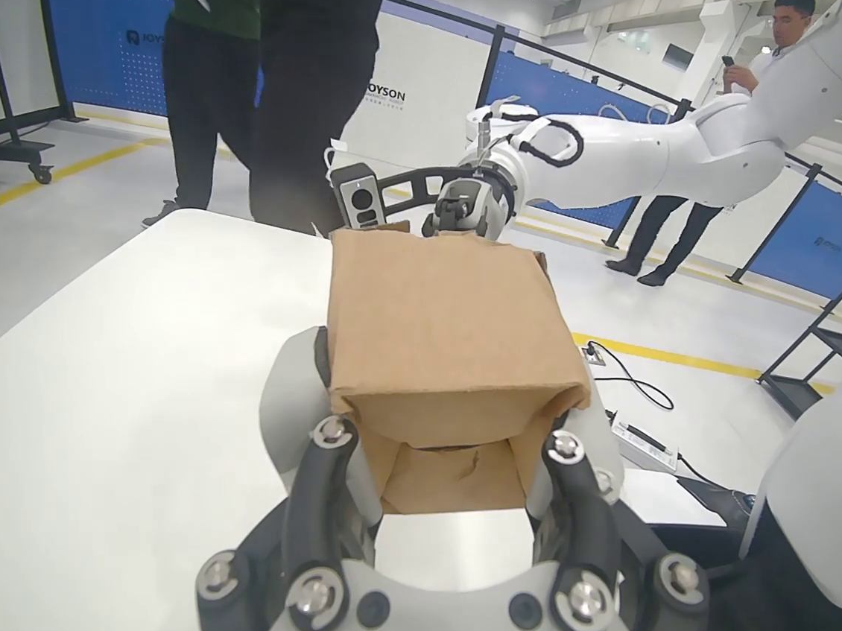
### Please estimate the real-world length of the cardboard located at (x=455, y=357), taking its longest visible dimension. In millimeters, please. Number only.
100

### Is the width of the cardboard located at (x=455, y=357) above 30 millimeters? (Y/N)
Y

### the depth at the cardboard located at (x=455, y=357) (millimeters)? Number only.
101

